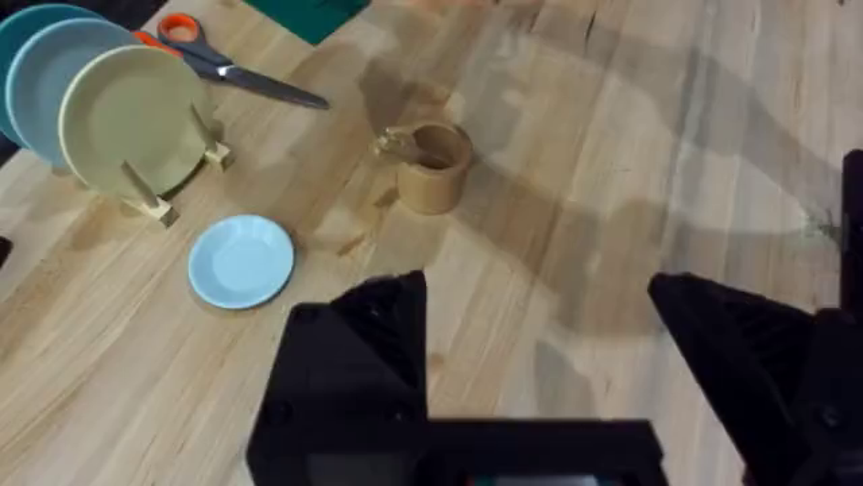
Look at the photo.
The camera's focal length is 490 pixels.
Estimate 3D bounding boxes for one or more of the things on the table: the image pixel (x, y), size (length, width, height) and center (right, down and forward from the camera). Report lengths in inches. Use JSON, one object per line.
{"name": "brown wooden mug", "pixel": [434, 158], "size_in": [2.8, 2.3, 2.3], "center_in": [-0.3, -2.3, 16.0]}

